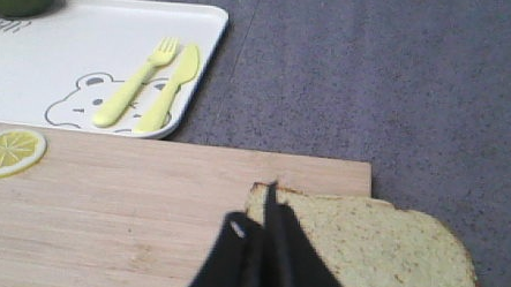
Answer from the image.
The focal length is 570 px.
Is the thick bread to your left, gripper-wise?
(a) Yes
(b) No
(b) No
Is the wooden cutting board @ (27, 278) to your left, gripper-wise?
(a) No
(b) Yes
(b) Yes
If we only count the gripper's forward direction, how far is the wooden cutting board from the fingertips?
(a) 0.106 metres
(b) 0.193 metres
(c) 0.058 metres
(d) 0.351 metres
(b) 0.193 metres
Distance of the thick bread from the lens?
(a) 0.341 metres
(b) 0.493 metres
(a) 0.341 metres
